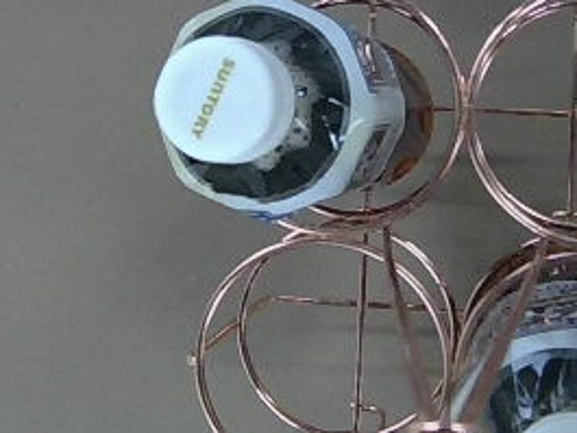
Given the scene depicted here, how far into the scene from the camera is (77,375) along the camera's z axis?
1.825 ft

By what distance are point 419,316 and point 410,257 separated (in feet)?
0.098

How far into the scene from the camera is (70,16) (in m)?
0.533

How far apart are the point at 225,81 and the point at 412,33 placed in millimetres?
243

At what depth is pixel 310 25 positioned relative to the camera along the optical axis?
0.984 ft

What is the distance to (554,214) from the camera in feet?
1.642

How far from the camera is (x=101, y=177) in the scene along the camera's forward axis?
54.1 centimetres

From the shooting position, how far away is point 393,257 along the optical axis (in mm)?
512

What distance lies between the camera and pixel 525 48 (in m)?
0.494

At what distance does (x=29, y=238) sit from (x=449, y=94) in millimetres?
235

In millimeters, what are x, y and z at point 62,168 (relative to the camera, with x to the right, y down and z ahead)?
(-120, -26, 544)

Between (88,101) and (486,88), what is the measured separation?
0.682 ft

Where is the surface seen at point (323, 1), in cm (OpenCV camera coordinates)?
(1.7, -10.6, 49.3)

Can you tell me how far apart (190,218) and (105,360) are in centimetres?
8.9

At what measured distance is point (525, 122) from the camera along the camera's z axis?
499 mm

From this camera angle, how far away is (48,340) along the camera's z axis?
557 mm

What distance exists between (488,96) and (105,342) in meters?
0.239

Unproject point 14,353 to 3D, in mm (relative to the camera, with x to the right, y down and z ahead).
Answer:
(-146, 73, 561)
